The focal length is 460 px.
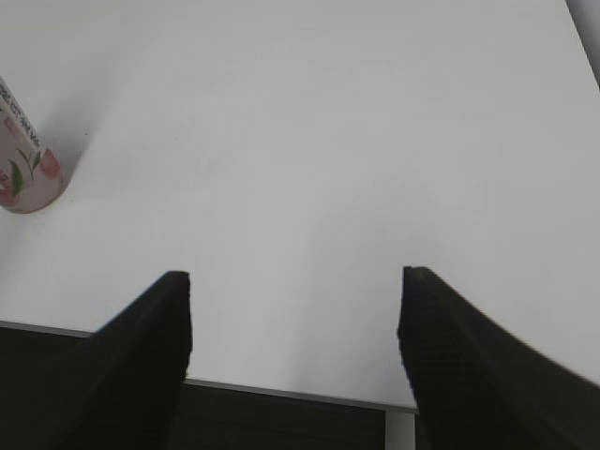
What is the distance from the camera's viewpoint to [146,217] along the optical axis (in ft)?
1.378

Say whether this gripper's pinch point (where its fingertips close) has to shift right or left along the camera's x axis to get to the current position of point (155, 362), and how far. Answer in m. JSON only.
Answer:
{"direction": "left", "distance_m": 0.029}

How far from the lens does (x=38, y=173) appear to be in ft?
1.322

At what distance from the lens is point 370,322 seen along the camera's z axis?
36.0cm

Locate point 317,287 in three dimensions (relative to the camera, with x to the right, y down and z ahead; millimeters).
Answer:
(12, 65, 378)

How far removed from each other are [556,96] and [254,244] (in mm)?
372

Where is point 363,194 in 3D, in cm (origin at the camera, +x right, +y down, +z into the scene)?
(5.7, -1.3, 43.3)

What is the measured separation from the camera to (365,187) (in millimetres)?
437

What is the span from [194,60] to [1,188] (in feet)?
0.846

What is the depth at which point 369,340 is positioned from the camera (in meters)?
0.352

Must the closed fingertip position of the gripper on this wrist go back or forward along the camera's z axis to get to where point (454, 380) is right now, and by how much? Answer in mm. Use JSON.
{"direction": "back", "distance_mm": 35}

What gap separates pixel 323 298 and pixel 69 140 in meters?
0.312

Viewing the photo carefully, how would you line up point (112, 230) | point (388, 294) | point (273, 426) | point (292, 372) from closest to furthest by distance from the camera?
point (292, 372) < point (388, 294) < point (112, 230) < point (273, 426)

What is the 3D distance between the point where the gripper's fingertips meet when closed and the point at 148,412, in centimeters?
4.5

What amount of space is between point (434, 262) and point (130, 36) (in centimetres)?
45.7

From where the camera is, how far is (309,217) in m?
0.419

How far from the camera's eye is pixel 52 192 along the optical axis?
0.423 metres

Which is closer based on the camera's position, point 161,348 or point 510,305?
point 161,348

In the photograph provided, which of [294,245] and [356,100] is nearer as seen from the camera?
[294,245]

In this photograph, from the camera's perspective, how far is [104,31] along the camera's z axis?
58.5 centimetres

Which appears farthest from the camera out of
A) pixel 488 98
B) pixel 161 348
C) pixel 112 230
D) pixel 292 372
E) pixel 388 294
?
pixel 488 98

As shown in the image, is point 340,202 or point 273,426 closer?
point 340,202

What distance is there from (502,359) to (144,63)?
55.5cm

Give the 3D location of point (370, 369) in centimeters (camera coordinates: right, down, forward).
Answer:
(5.0, 11.9, 34.0)

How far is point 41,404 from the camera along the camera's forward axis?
0.066 meters

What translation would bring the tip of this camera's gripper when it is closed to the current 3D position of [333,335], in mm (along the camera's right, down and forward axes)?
(25, 72, 234)

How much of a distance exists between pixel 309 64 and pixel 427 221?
0.811 feet
